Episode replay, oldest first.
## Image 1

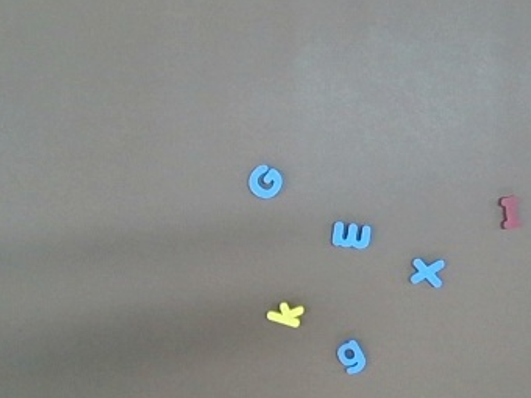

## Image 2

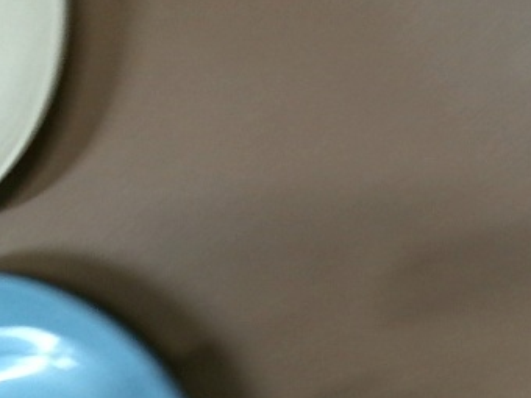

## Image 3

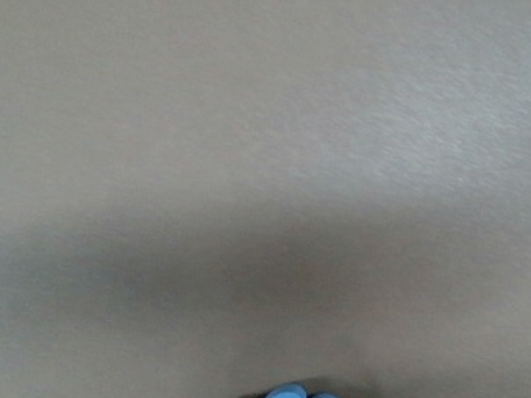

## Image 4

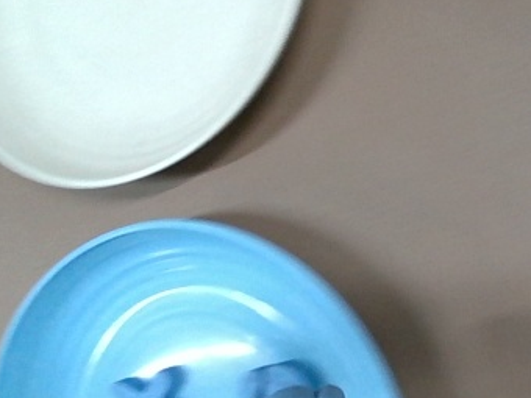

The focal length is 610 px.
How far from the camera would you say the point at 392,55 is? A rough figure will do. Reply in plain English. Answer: 23 centimeters or so.
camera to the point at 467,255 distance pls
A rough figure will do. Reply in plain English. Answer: The depth is 22 centimeters.
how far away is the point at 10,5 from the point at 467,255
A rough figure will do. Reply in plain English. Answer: Just about 24 centimeters.
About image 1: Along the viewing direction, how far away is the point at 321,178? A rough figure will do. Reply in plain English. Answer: I'd estimate 59 centimeters.
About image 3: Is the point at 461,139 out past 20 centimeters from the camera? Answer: No
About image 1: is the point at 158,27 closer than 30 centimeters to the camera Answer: No
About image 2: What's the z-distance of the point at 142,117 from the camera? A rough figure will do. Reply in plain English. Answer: The point at 142,117 sits about 24 centimeters away.
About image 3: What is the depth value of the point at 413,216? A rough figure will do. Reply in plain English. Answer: Looks like 15 centimeters.
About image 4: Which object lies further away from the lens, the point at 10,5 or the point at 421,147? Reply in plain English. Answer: The point at 10,5 is the more distant one.
